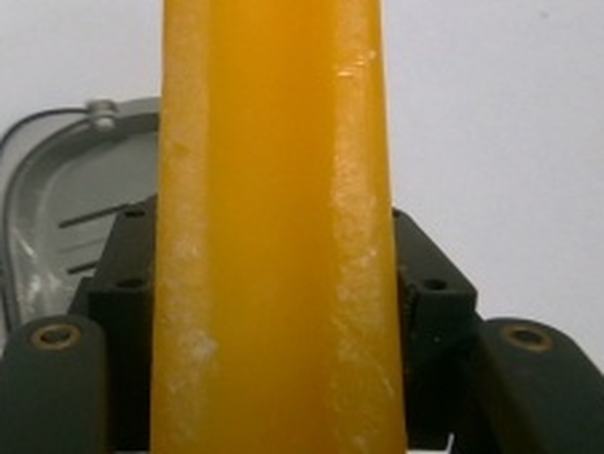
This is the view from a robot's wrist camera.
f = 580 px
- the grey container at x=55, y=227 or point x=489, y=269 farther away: point x=489, y=269
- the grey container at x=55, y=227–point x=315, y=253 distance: 0.135 m
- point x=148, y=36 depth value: 0.245 m
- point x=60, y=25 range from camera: 0.235 m
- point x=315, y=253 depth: 0.078 m
